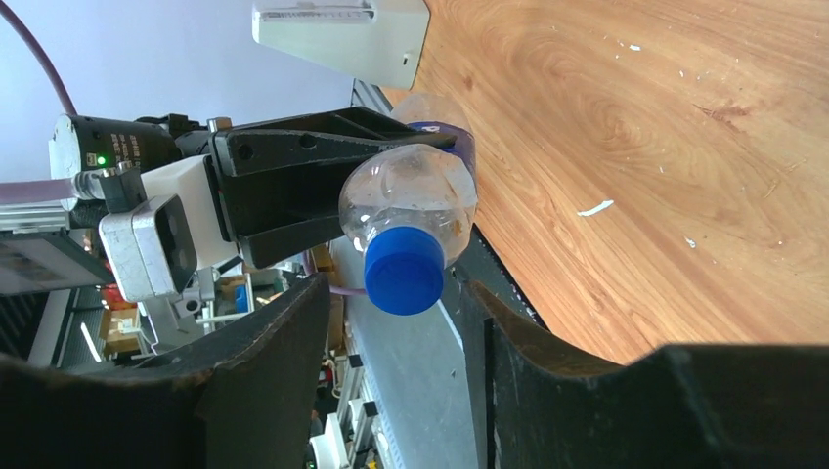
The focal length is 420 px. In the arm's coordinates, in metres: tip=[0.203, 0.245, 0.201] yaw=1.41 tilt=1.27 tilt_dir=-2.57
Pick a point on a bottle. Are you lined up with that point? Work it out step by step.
Bottle: at (410, 191)
Going straight down, the gripper lands at: (393, 282)
Error right in the picture ≈ -0.024 m (measured in the arm's xy plane; from this camera angle, the point appears right of the landing spot)
Error up in the picture ≈ 0.033 m
Picture right, in the arm's axes = (cos(yaw), sin(yaw)) = (cos(1.41), sin(1.41)) = (0.160, 0.987)
Picture up, in the arm's axes = (-sin(yaw), cos(yaw)) = (-0.987, 0.160)
Move = error right × picture right + error up × picture up = -0.024 × (0.160, 0.987) + 0.033 × (-0.987, 0.160) = (-0.036, -0.018) m
Goal = tip + move = (0.203, 0.245) + (-0.036, -0.018) = (0.167, 0.227) m
Length of the move = √((-0.036)² + (-0.018)²) = 0.040 m
Lined up (within 0.02 m)? 0.040 ≥ 0.02, so no
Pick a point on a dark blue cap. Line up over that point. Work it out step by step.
Dark blue cap: at (404, 254)
Going straight down, the gripper lands at: (393, 282)
Error right in the picture ≈ 0.007 m
Error up in the picture ≈ 0.010 m
Picture right, in the arm's axes = (cos(yaw), sin(yaw)) = (cos(1.41), sin(1.41)) = (0.160, 0.987)
Picture up, in the arm's axes = (-sin(yaw), cos(yaw)) = (-0.987, 0.160)
Move = error right × picture right + error up × picture up = 0.007 × (0.160, 0.987) + 0.010 × (-0.987, 0.160) = (-0.009, 0.009) m
Goal = tip + move = (0.203, 0.245) + (-0.009, 0.009) = (0.194, 0.254) m
Length of the move = √((-0.009)² + 0.009²) = 0.013 m
Lined up before the move (within 0.02 m)? 0.013 < 0.02, so yes
